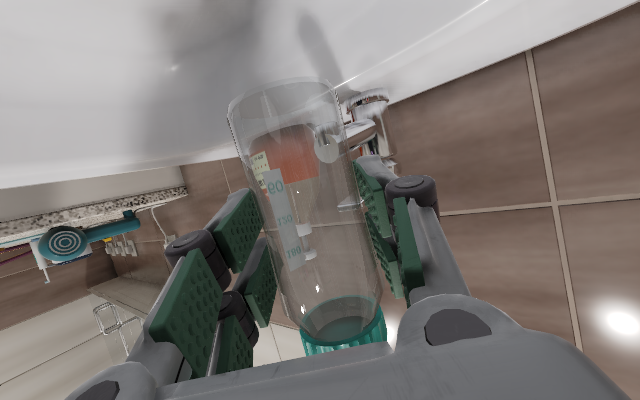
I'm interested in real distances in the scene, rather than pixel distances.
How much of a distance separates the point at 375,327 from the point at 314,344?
0.029 metres

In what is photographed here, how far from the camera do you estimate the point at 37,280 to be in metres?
1.419

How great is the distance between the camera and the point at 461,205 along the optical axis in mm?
342

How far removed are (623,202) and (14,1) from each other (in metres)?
0.541

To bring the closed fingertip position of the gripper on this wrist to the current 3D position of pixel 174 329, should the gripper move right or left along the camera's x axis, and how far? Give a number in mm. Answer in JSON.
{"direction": "left", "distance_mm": 30}

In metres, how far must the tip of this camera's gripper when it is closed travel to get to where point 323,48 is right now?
0.209

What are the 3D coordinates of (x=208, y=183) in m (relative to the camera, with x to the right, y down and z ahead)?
(-0.305, -0.045, 0.718)

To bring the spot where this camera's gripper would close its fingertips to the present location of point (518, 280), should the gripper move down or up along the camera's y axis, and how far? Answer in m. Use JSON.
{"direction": "down", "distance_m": 0.084}

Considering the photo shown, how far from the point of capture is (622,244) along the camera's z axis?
0.855 ft

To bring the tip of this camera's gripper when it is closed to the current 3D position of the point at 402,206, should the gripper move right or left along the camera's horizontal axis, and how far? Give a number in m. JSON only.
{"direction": "right", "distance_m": 0.026}

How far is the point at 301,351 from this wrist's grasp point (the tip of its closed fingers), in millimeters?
626

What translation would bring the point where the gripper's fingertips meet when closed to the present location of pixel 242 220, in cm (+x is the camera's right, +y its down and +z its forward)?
(-3.1, -0.6, -1.4)

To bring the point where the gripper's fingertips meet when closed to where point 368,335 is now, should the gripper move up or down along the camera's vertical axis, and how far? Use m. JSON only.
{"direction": "down", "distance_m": 0.046}

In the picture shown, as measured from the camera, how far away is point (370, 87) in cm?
27.6

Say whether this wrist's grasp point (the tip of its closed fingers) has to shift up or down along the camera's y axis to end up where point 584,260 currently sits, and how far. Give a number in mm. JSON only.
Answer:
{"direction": "down", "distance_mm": 50}

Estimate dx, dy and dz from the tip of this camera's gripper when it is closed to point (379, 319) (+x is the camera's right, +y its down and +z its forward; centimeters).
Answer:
(3.1, 4.3, -0.2)

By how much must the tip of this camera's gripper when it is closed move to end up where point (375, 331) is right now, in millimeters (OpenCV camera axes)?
(28, 46, -5)

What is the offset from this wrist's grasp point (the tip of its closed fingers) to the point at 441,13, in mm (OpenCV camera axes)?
(92, -152, 65)

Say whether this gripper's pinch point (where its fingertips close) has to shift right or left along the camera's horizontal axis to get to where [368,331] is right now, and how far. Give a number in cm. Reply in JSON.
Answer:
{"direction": "right", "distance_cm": 2.5}
